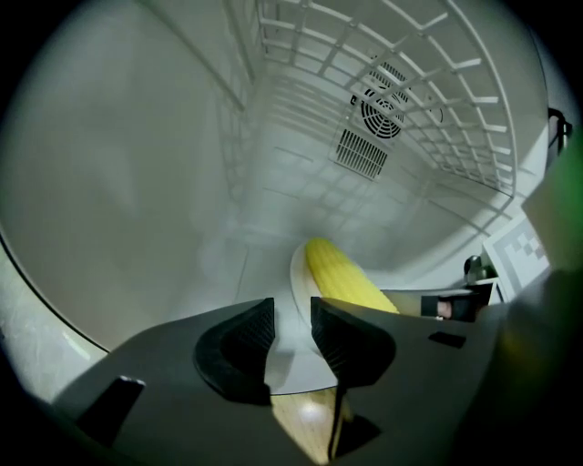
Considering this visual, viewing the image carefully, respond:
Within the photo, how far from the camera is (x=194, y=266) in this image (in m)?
0.12

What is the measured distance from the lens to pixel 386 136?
160 mm

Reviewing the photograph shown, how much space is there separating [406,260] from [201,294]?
1.140ft

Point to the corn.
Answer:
[342,277]

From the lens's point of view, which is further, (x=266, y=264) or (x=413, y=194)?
(x=413, y=194)

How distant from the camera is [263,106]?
137 mm

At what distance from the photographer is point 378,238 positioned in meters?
0.26

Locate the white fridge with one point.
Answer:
(147, 183)

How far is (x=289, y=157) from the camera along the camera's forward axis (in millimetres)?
178

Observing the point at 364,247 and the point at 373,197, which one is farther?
the point at 364,247

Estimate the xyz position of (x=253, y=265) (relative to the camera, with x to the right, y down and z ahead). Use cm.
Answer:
(-4.9, 4.1, 16.5)

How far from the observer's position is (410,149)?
17.7 centimetres

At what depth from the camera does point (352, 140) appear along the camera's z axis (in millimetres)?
172

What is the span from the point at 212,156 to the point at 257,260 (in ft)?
0.43

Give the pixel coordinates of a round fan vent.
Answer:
(380, 110)

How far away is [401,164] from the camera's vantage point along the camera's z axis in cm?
19.1

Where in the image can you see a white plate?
(294, 273)

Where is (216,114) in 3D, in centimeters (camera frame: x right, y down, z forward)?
(-6.2, -9.7, 8.3)

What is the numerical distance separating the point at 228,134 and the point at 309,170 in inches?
4.61

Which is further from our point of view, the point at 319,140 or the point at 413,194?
the point at 413,194

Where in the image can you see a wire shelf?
(409, 55)

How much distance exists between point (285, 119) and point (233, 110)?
7.4cm
